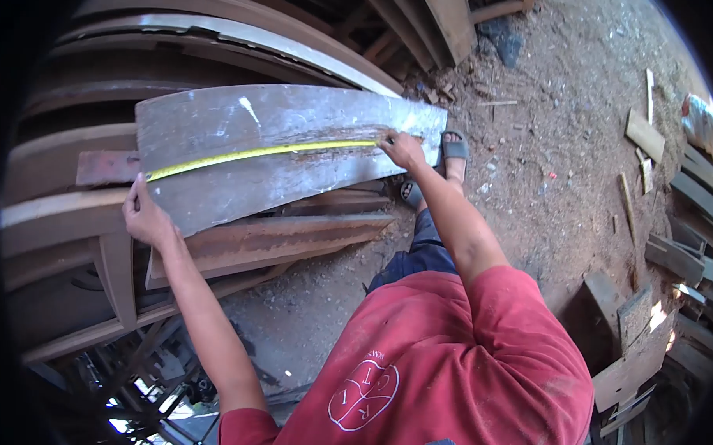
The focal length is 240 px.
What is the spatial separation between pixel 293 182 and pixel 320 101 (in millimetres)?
205

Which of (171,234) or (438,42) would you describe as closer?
(171,234)

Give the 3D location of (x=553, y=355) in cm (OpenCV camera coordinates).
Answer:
(17.5, 11.7, 13.4)

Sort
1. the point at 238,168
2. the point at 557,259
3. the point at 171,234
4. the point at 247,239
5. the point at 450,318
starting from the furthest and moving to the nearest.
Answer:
the point at 557,259 → the point at 247,239 → the point at 238,168 → the point at 450,318 → the point at 171,234

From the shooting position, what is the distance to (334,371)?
27.5 cm

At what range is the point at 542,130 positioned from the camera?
848 millimetres

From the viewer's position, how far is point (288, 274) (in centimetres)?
181.8

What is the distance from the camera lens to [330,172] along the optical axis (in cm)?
63.2

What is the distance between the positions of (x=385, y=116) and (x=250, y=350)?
3355 millimetres

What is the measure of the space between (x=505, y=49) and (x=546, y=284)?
135.0cm

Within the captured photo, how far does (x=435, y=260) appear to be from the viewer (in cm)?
49.9

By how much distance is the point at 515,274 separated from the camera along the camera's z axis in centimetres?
26.3

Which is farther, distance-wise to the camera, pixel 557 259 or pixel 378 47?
pixel 557 259

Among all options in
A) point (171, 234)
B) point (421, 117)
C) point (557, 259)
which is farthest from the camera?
point (557, 259)

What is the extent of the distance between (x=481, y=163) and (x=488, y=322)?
101.6 centimetres

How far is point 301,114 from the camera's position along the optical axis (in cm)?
49.1

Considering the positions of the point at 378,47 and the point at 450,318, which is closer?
the point at 450,318

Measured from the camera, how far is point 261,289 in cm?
201.3

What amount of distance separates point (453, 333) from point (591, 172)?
1.247 m

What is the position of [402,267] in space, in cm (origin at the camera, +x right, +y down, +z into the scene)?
(11.2, 10.9, 57.2)

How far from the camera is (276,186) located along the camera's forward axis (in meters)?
0.525

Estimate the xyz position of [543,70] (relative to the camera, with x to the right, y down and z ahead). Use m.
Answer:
(0.880, -0.756, 0.709)

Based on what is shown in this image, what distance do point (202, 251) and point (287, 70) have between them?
20.71 inches
